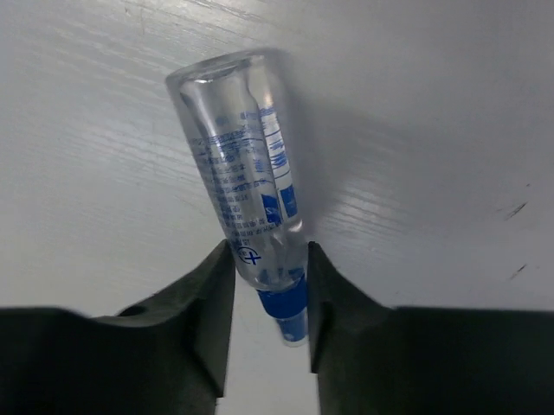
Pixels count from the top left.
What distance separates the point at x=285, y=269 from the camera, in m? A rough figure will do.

0.13 metres

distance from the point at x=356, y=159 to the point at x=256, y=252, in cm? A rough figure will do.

5 centimetres

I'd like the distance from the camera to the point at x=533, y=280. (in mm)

164 millimetres

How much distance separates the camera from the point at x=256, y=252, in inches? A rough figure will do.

5 inches

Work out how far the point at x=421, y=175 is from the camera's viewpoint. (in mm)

138 millimetres

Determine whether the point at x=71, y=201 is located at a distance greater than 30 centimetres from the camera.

No

